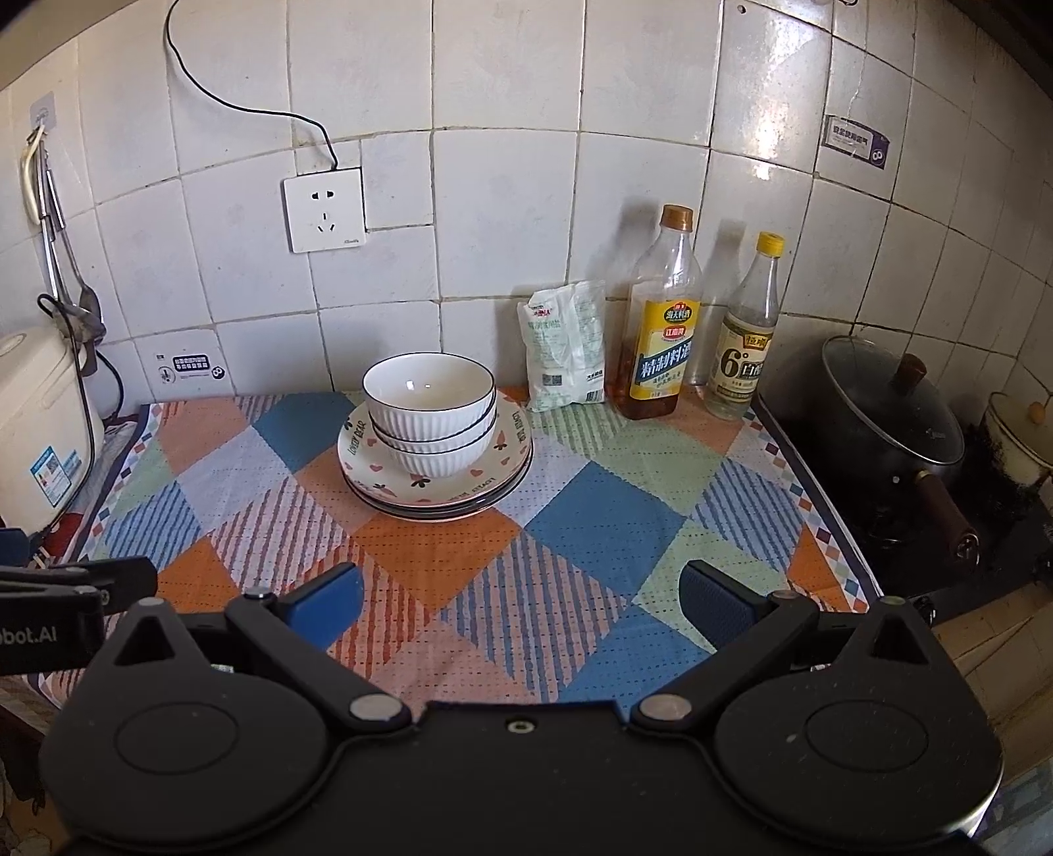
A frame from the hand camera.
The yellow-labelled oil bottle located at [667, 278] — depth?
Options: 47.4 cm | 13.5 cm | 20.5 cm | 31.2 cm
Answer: 47.4 cm
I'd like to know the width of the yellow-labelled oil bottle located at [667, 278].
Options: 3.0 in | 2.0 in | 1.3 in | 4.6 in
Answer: 3.0 in
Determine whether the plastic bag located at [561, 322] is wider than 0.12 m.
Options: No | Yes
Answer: No
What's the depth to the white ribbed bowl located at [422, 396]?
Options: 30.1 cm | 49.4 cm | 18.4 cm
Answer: 49.4 cm
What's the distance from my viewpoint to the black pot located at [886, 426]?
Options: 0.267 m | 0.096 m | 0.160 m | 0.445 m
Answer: 0.445 m
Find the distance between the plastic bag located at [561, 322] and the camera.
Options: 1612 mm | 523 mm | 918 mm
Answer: 523 mm
